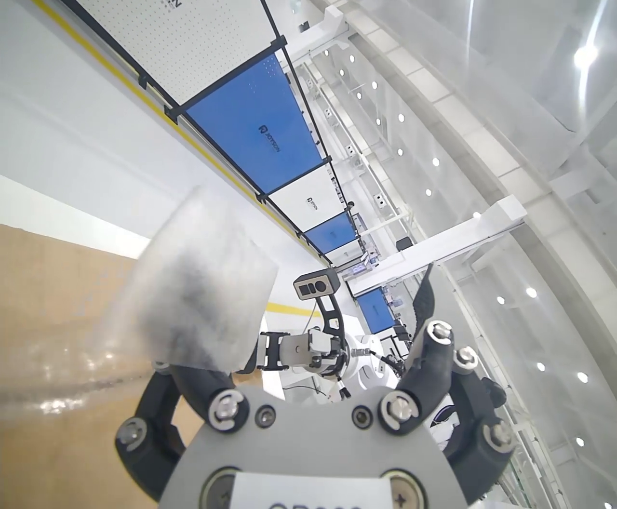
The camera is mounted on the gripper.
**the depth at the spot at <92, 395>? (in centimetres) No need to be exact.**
About 15 centimetres.

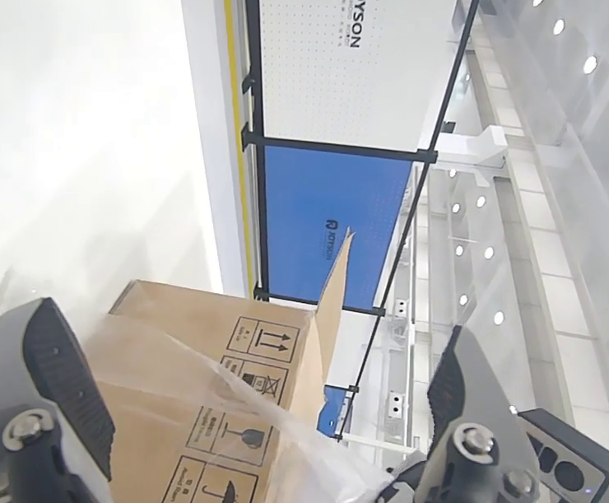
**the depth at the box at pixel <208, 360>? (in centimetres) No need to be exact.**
About 26 centimetres.

